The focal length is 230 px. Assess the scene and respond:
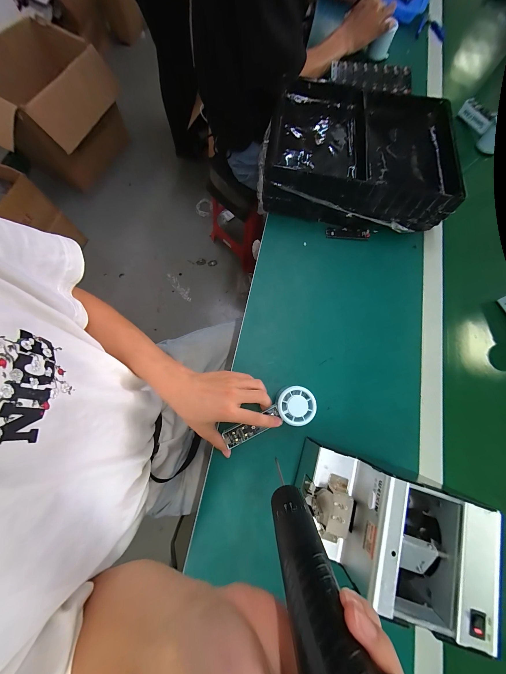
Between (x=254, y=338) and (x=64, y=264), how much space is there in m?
0.30

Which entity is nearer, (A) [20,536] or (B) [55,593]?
(A) [20,536]

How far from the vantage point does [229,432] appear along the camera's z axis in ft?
1.17

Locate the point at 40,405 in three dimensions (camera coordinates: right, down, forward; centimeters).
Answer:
(-18.8, 6.1, 20.3)

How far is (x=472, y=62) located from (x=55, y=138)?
1.93 meters

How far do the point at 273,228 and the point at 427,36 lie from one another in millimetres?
813

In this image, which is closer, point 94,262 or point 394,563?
point 394,563

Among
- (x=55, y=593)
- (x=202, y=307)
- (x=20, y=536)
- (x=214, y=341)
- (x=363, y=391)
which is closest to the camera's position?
(x=20, y=536)

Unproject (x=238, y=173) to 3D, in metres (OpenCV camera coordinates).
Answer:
(-0.050, -0.576, 0.809)

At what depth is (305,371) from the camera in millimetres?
418

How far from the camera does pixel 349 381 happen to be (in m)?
0.42

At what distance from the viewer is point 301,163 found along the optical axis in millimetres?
458

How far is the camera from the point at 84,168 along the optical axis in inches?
48.08

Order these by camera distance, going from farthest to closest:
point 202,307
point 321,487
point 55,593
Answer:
point 202,307 → point 321,487 → point 55,593

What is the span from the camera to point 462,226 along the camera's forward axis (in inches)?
28.05

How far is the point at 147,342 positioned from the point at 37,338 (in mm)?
152

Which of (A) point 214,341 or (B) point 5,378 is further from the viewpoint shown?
(A) point 214,341

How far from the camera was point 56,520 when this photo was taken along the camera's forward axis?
8.23 inches

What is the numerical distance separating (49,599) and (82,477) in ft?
0.30

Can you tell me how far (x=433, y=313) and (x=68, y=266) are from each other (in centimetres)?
62.7

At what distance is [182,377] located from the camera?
336mm

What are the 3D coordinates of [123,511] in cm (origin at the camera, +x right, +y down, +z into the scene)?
(-17.5, 23.7, 31.0)

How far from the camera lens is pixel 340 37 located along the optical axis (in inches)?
21.94
